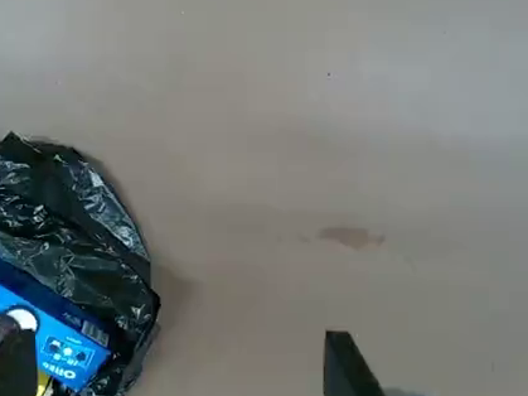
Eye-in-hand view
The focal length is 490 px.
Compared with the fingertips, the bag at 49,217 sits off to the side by 0.15 metres to the left.
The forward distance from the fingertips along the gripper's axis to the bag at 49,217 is 0.31 metres.
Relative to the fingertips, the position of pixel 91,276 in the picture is higher.
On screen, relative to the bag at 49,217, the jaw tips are lower.
